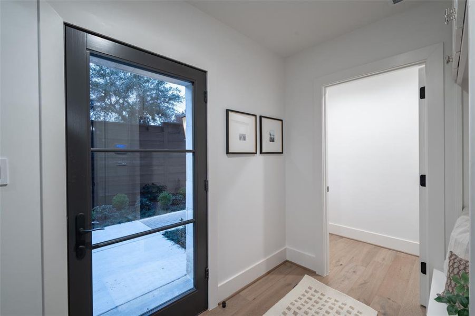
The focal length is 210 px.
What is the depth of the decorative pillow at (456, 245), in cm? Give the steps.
Edges: (459, 215), (446, 275)
Real size ≈ 36.3 cm
Size in the image = √((459 - 446)² + (275 - 215)²) = 61 px
Distance = focal length × real size / size in the image = 210 × 36.3 / 61 = 125.0 cm
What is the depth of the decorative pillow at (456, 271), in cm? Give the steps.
Edges: (452, 252), (448, 291)
Real size ≈ 21.8 cm
Size in the image = √((452 - 448)² + (291 - 252)²) = 39 px
Distance = focal length × real size / size in the image = 210 × 21.8 / 39 = 117.4 cm
